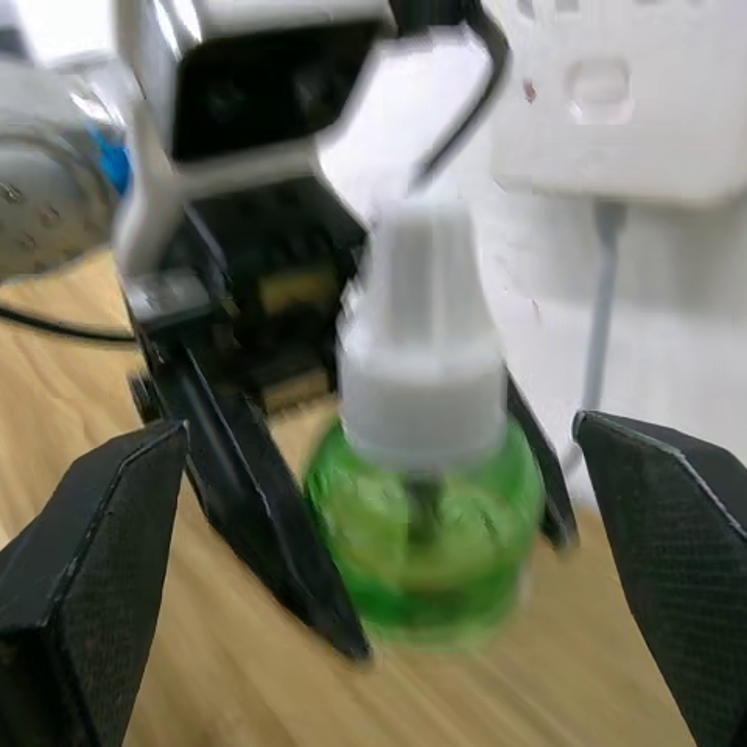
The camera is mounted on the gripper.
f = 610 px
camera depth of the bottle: 10.1 cm
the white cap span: 4.3 cm
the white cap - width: 2.5 cm
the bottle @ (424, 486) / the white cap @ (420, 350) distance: 2.4 cm
